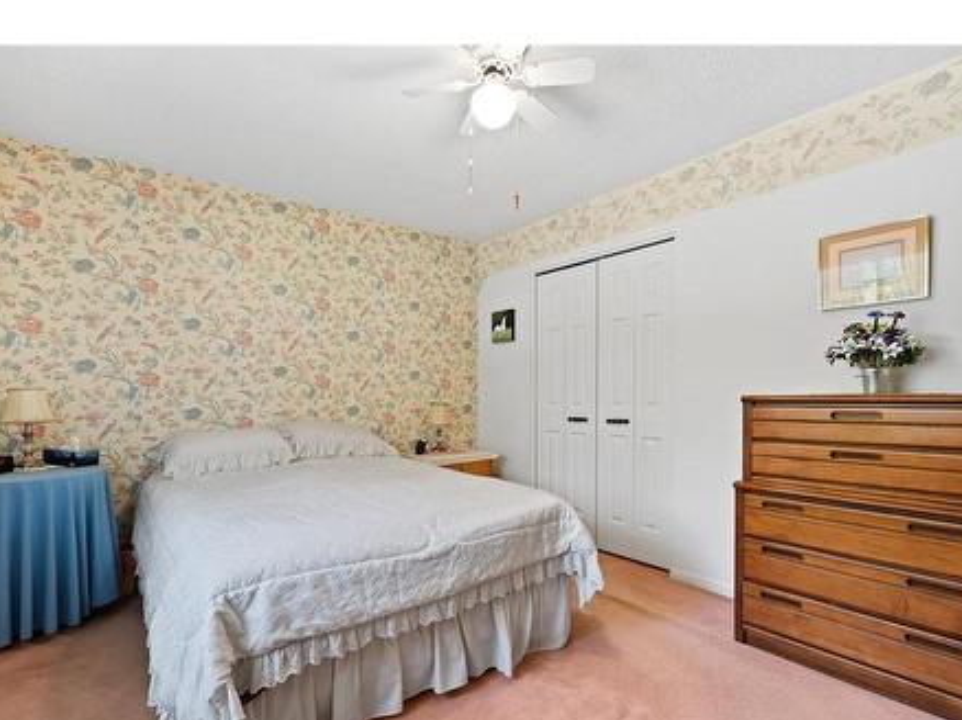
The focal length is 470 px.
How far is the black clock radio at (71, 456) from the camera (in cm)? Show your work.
Edge pixels: (42, 456), (100, 456)
True size: about 28.8 cm
Size in pixels = 100 - 42 = 58 px
Distance = focal length * true size / size in pixels = 470 * 28.8 / 58 = 233.4 cm
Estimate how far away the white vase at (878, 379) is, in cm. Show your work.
Edge pixels: (858, 376), (903, 376)
True size: about 17.6 cm
Size in pixels = 903 - 858 = 45 px
Distance = focal length * true size / size in pixels = 470 * 17.6 / 45 = 183.8 cm
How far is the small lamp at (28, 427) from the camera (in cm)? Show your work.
Edge pixels: (27, 387), (27, 469)
True size: about 38.2 cm
Size in pixels = 469 - 387 = 82 px
Distance = focal length * true size / size in pixels = 470 * 38.2 / 82 = 219.0 cm
